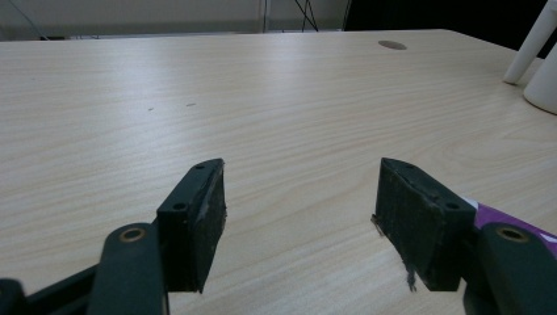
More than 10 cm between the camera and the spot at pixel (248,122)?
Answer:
Yes
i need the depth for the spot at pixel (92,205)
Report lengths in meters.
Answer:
About 0.151 m.
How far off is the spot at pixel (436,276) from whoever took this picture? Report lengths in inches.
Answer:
2.8 in.
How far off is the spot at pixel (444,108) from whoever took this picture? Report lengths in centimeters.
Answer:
Depth: 29.8 cm.
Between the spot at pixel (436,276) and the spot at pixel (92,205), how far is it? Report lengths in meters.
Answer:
That's roughly 0.160 m.
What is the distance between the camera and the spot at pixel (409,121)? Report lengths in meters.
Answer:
The camera is 0.266 m from the spot at pixel (409,121).
